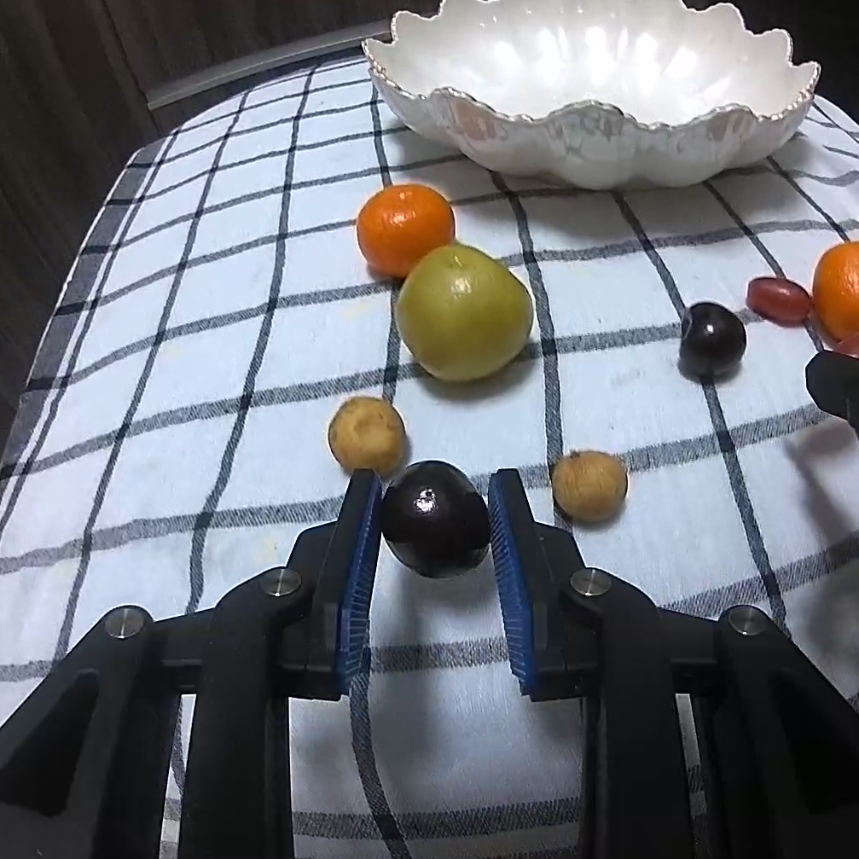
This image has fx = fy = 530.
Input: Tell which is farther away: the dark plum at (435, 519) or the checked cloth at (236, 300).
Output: the checked cloth
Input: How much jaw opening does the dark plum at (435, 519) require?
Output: 2.5 centimetres
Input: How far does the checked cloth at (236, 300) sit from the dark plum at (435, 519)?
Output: 17.4 centimetres
